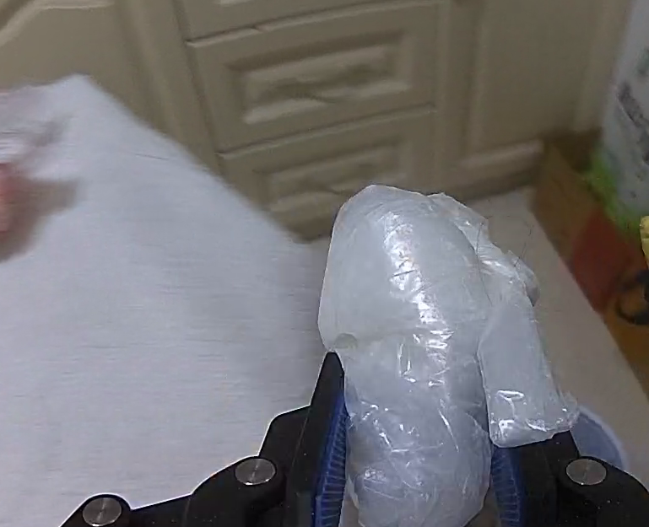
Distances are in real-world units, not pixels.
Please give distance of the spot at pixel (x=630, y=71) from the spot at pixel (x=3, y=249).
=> 36.2 in.
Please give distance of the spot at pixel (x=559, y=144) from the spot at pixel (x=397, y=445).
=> 41.9 in.
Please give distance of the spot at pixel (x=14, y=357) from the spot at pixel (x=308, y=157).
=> 30.9 in.
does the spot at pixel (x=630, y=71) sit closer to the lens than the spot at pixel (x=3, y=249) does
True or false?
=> False.
